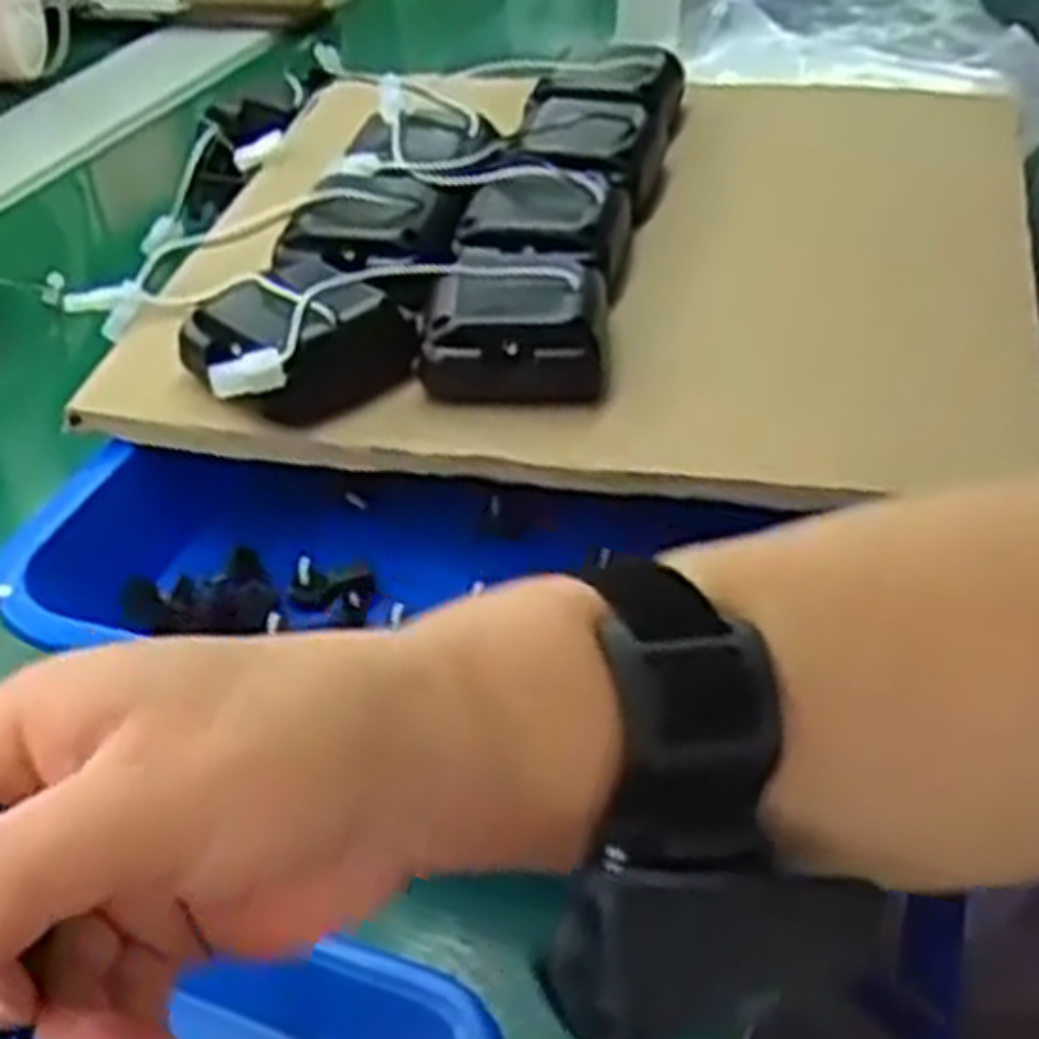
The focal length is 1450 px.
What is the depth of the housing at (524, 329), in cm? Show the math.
Edges: (422, 329), (608, 329)
True size ≈ 6.7 cm
Apparent size = 608 - 422 = 186 px
Distance = focal length × true size / apparent size = 1450 × 6.7 / 186 = 52.2 cm
